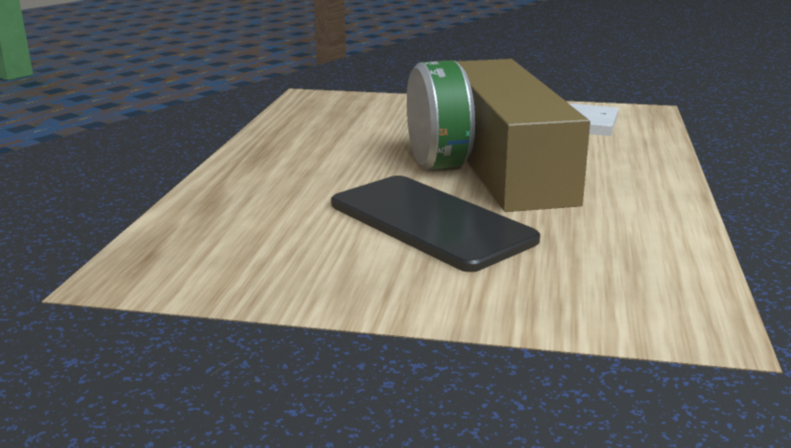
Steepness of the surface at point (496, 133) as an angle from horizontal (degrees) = 90°
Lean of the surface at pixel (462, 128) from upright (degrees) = 2°
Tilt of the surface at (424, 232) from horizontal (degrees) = 0°
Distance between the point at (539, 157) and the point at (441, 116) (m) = 0.09 metres
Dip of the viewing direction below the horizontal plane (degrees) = 24°
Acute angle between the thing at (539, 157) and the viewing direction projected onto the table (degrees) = 9°
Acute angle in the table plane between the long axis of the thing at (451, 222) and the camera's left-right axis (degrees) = 49°
